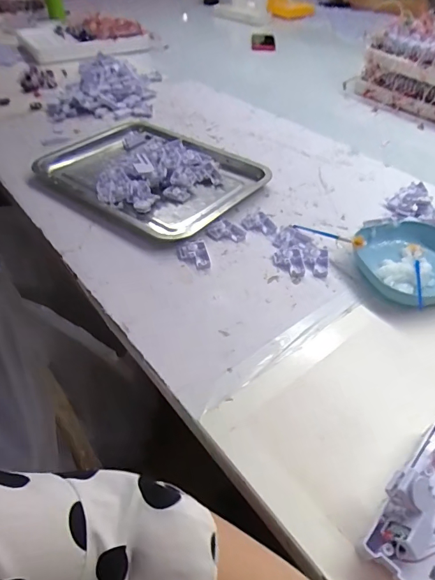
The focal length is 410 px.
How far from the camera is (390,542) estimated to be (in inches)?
11.47

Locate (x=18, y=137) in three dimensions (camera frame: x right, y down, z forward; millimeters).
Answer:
(-376, -288, 781)

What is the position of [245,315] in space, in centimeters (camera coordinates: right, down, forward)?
(3.2, 2.9, 48.2)

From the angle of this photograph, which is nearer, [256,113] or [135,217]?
[135,217]

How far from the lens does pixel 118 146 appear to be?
786mm

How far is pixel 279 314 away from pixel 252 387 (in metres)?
0.106

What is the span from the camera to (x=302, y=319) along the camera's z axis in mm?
480

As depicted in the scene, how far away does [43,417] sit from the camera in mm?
737

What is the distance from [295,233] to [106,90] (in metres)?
0.679

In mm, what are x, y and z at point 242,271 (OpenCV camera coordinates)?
(33, -24, 536)

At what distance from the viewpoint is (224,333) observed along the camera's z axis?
0.461 meters

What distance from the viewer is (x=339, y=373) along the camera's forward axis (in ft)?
1.385

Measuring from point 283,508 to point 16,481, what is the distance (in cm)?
20.1

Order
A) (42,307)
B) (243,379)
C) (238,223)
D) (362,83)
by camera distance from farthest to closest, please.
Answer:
(362,83) > (42,307) > (238,223) > (243,379)

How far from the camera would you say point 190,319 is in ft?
1.561

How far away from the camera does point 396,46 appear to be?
35.81 inches

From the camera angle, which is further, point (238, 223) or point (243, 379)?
point (238, 223)

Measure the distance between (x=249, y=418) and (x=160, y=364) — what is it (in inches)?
4.28

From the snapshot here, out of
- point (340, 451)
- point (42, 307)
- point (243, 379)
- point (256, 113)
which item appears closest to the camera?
point (340, 451)

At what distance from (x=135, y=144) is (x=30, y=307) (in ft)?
1.184

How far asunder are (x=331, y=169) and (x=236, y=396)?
50.3 cm

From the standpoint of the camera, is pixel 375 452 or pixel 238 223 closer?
pixel 375 452

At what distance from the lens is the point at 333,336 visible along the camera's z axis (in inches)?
18.07
